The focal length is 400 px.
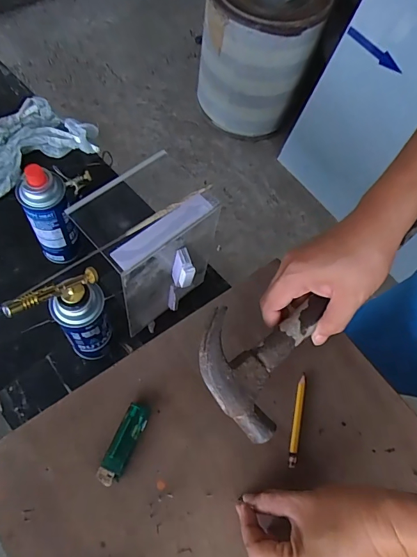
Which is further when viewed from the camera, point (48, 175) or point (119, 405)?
point (48, 175)

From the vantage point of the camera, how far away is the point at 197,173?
154.0cm

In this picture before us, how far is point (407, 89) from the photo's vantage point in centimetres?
139.0

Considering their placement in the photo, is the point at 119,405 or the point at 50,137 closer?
the point at 119,405

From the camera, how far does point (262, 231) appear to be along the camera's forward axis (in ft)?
4.80

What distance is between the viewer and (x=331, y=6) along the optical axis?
4.292 feet

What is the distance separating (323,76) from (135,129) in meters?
0.68

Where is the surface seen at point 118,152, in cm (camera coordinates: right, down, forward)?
(-34.4, -47.8, 155.1)

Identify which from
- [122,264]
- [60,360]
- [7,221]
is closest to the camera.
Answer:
[122,264]

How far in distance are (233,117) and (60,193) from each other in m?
1.09

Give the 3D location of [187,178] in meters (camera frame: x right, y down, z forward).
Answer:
(-0.079, -0.371, 1.525)

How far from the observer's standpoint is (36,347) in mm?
626

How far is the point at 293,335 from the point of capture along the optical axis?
1.272 ft

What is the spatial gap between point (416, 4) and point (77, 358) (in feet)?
4.43

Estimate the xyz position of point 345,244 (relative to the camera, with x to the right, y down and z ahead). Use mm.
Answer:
(122, -30, 371)

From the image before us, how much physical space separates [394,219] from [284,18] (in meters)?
1.17

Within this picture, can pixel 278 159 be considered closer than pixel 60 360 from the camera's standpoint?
No

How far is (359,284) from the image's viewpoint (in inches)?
14.42

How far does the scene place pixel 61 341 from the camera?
24.87 inches

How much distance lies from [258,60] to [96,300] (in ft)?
3.83

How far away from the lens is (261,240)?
1.45 m

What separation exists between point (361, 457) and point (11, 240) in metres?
0.62

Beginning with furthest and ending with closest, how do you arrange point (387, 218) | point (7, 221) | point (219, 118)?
point (219, 118) > point (7, 221) > point (387, 218)
